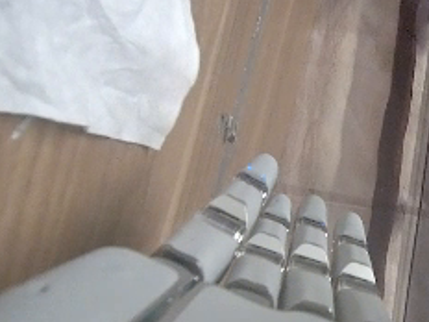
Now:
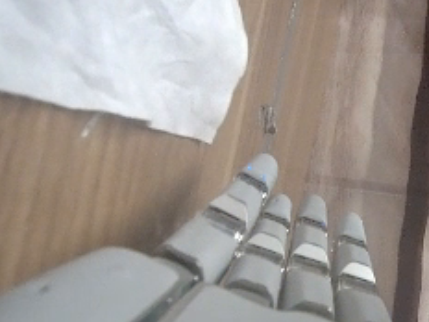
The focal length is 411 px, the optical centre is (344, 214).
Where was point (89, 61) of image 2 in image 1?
[20, 67]
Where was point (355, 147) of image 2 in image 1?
[324, 159]
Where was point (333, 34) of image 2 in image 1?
[305, 47]
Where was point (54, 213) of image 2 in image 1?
out of view
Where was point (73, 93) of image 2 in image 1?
out of view
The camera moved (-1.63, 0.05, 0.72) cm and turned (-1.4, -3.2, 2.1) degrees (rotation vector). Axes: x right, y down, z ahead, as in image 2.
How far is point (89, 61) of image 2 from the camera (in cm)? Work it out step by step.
Same point in image 1: (20, 67)
Lens distortion: small, but non-square pixels can throw off triangulation
Depth: about 11.0 cm
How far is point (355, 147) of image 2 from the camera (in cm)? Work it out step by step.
Same point in image 1: (324, 159)
Lens distortion: small, but non-square pixels can throw off triangulation
Depth: about 59.0 cm
